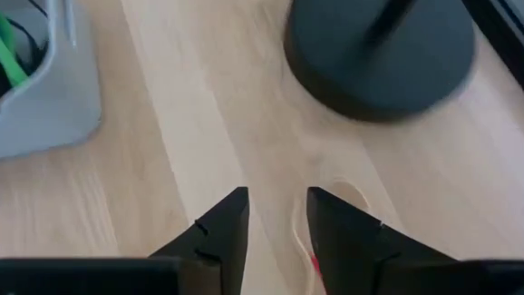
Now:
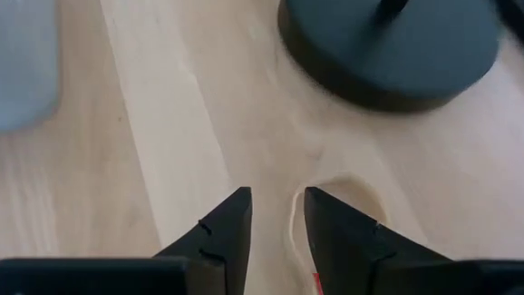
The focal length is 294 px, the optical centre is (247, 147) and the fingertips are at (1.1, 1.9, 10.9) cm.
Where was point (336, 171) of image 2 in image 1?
[334, 176]
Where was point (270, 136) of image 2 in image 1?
[277, 145]
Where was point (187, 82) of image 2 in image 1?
[206, 99]
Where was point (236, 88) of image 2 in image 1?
[248, 103]
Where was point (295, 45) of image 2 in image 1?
[298, 68]
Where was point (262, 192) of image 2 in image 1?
[270, 194]
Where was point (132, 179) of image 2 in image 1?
[167, 184]
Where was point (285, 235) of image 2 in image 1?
[290, 232]
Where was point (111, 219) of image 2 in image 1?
[153, 218]
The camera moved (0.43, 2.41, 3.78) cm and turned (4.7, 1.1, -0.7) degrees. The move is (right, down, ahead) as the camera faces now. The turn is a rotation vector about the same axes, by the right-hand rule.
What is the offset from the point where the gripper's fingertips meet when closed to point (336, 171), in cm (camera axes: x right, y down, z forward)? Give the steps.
In image 1: (334, 176)
Lens distortion: small
With the camera's turn undone = (334, 176) rotated by (-4.7, -1.1, 0.7) degrees = (328, 201)
Parallax in y = 201 - 171 = 30 px
Pixels from centre = 201 - 147 = 54 px
Depth = (focal length * move down - pixels from centre * move ahead) / parallax = (294 * 2.41 - 54 * 3.78) / 30 = (708.54 - 204.12) / 30 = 504.42 / 30 = 16.8 cm
Right of the camera = (x - centre x) * depth / focal length = (336 - 247) * 16.8 / 294 = 5.1 cm
Down from the camera = (y - centre y) * depth / focal length = (171 - 147) * 16.8 / 294 = 1.4 cm
Offset = (right, down, depth) - fingertips = (5.1, 1.4, 16.8) - (1.1, 1.9, 10.9) = (4.0, -0.5, 5.9) cm
Between the fingers? no
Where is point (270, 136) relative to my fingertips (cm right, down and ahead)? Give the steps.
In image 1: (277, 145)
Lens distortion: small
With the camera's turn undone = (277, 145) rotated by (-4.7, -1.1, 0.7) degrees = (271, 169)
Parallax in y = 169 - 136 = 33 px
Pixels from centre = 169 - 147 = 22 px
Depth = (focal length * move down - pixels from centre * move ahead) / parallax = (294 * 2.41 - 22 * 3.78) / 33 = (708.54 - 83.16) / 33 = 625.38 / 33 = 19.0 cm
Right of the camera = (x - centre x) * depth / focal length = (270 - 247) * 19.0 / 294 = 1.5 cm
Down from the camera = (y - centre y) * depth / focal length = (136 - 147) * 19.0 / 294 = -0.7 cm
Offset = (right, down, depth) - fingertips = (1.5, -0.7, 19.0) - (1.1, 1.9, 10.9) = (0.4, -2.6, 8.1) cm
Between the fingers? no
